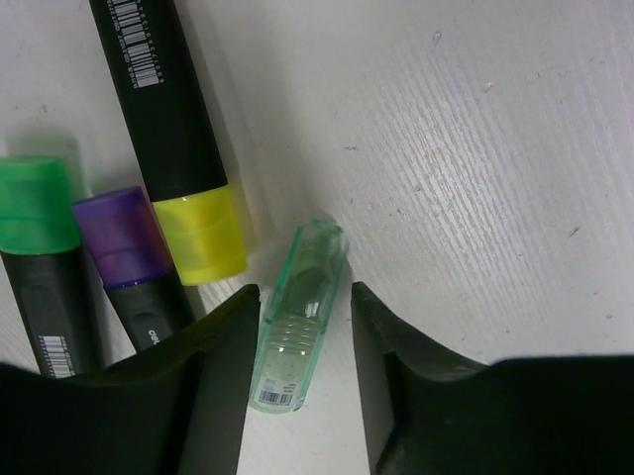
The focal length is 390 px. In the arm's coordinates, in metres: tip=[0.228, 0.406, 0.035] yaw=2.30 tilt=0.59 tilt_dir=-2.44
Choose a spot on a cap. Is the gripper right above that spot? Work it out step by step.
Cap: at (124, 242)
Going straight down, the gripper lands at: (305, 290)
Gap right in the image ≈ -0.062 m
Gap up in the image ≈ 0.022 m
Image right, in the arm's axes = (cos(yaw), sin(yaw)) = (cos(2.30), sin(2.30)) = (-0.666, 0.746)
Image up, in the arm's axes = (-sin(yaw), cos(yaw)) = (-0.746, -0.666)
Move = gap right × image right + gap up × image up = -0.062 × (-0.666, 0.746) + 0.022 × (-0.746, -0.666) = (0.025, -0.061) m
New position = tip + move = (0.228, 0.406) + (0.025, -0.061) = (0.253, 0.345) m
Length of the move = √(0.025² + (-0.061)²) = 0.066 m
Lined up (within 0.02 m)? 0.066 ≥ 0.02, so no
